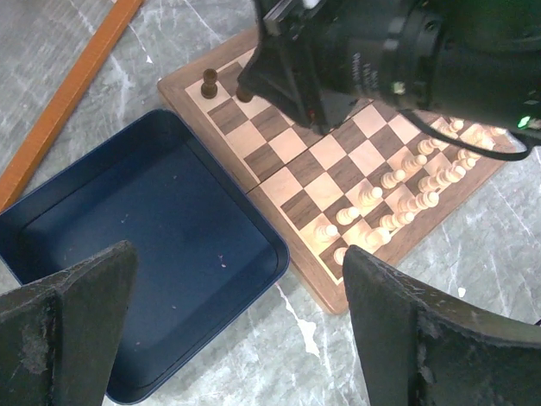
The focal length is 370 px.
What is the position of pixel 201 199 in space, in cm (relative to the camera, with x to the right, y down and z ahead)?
(-6.9, -0.3, 37.1)

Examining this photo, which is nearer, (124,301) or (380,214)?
(124,301)

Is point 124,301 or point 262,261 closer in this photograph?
point 124,301

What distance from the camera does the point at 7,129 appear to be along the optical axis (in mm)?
350

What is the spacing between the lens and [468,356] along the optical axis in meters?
0.064

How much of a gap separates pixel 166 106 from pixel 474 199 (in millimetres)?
361

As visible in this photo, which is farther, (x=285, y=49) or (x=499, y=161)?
(x=499, y=161)

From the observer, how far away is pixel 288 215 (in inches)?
14.24

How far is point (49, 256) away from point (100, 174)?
8.9 cm

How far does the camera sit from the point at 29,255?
12.83 inches

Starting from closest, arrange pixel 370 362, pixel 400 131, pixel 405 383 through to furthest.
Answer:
pixel 405 383
pixel 370 362
pixel 400 131

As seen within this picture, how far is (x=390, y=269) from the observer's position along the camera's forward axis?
0.114 metres

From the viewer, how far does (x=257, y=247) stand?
0.369 m

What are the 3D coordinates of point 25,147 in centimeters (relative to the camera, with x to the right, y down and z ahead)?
(-22.6, -5.1, 33.1)

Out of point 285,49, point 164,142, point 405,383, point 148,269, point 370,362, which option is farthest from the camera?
point 164,142

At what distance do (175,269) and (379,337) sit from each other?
274 millimetres

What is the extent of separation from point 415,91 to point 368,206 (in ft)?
0.699

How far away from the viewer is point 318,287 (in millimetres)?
354

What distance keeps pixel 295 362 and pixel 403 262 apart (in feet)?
0.508

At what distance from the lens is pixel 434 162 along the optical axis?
40.8 cm

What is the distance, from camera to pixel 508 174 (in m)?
0.456

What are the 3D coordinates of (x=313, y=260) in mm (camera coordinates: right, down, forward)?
(41, 55, 358)

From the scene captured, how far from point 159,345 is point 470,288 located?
330 millimetres
